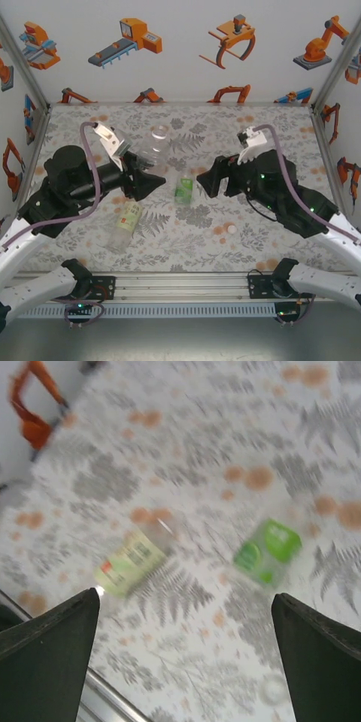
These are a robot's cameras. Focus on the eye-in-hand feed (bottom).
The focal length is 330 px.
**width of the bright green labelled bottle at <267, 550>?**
about 5.9cm

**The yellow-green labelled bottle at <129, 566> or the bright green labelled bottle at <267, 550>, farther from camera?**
the yellow-green labelled bottle

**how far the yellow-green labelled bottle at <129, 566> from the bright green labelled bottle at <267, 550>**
about 19.9cm

